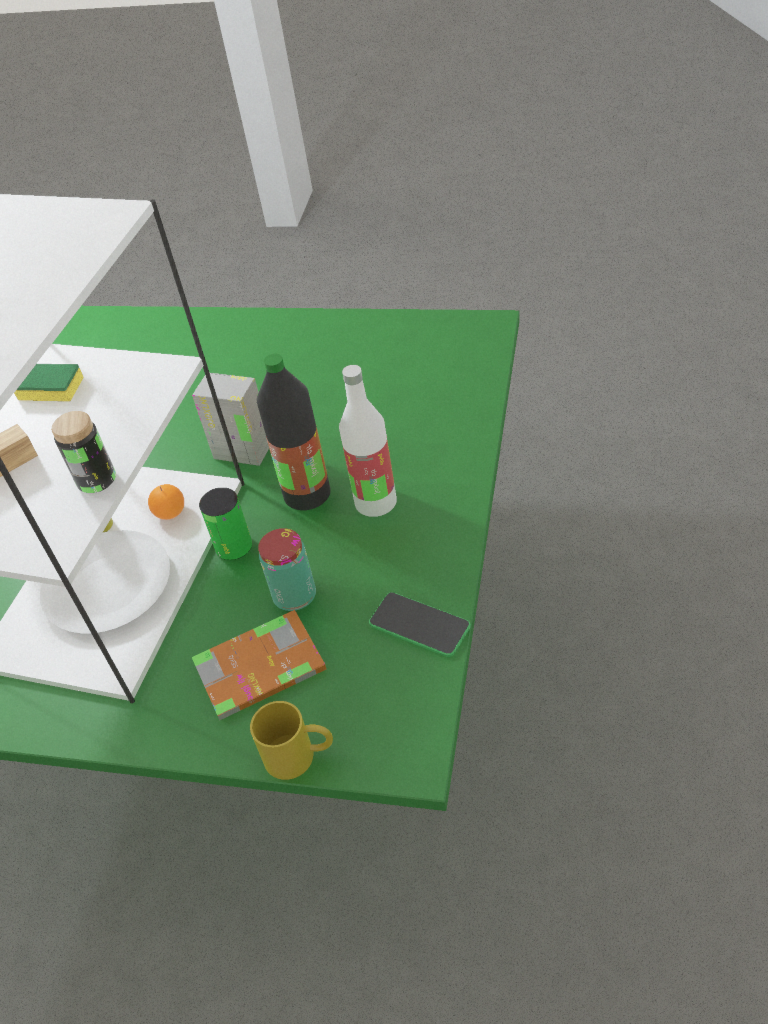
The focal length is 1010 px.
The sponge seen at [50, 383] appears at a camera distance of 1.6 meters.
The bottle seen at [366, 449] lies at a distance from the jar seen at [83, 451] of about 0.5 meters.
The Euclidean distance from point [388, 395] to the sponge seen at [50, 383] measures 0.7 meters.
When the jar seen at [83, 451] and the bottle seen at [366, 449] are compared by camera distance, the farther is the bottle.
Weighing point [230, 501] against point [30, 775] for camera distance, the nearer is point [230, 501].
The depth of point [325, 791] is 1.5 meters.
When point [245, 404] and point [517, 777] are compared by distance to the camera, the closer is point [245, 404].
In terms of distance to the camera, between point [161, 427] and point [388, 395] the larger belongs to point [388, 395].
